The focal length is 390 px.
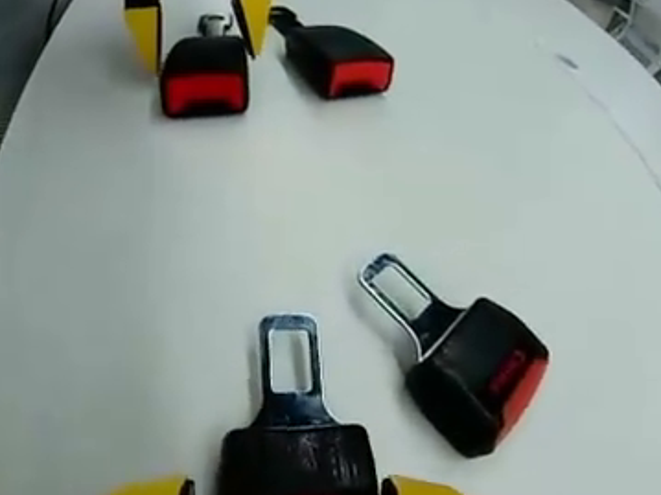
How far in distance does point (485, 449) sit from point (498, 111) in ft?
0.87

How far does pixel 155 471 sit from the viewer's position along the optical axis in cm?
10.7

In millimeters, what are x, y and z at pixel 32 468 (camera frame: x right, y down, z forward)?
(-108, 77, 94)

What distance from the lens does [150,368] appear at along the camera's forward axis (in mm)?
128

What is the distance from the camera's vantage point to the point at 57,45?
10.33 inches

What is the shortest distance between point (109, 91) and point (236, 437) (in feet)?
0.78

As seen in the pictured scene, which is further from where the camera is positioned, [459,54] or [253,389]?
[459,54]

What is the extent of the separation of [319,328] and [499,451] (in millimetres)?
93

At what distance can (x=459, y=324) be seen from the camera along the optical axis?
0.14m

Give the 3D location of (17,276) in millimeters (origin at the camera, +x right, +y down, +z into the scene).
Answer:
(-141, 7, 137)

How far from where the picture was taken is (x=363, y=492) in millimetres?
101

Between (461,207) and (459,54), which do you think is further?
(459,54)

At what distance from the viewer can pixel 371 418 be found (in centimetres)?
13.5

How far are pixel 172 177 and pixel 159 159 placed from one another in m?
0.02

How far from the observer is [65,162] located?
7.10 inches

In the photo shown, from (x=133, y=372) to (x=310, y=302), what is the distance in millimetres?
75

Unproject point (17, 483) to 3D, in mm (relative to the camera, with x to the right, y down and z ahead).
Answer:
(-114, 83, 89)

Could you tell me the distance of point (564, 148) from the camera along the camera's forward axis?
29.3 cm

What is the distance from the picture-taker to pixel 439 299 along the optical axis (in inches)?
6.50

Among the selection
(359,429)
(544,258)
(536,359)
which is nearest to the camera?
(359,429)

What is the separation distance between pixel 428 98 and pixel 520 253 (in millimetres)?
138

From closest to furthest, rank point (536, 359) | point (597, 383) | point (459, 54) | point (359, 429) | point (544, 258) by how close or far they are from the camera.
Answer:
1. point (359, 429)
2. point (536, 359)
3. point (597, 383)
4. point (544, 258)
5. point (459, 54)
